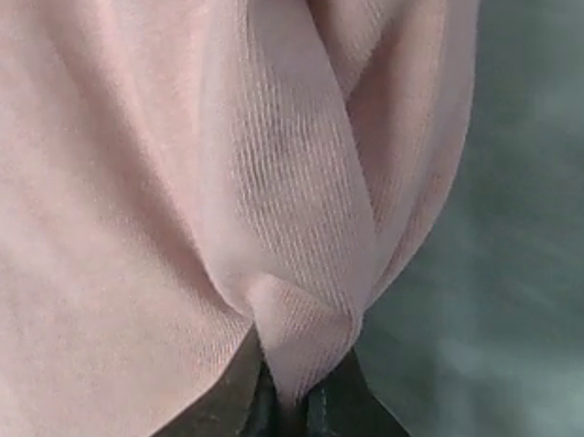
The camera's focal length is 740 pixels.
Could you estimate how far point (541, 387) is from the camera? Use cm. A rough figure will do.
15
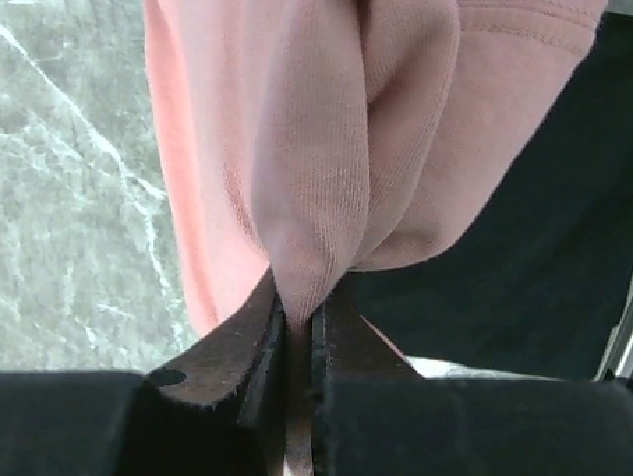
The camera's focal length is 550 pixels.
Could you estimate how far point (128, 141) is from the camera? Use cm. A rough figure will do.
36
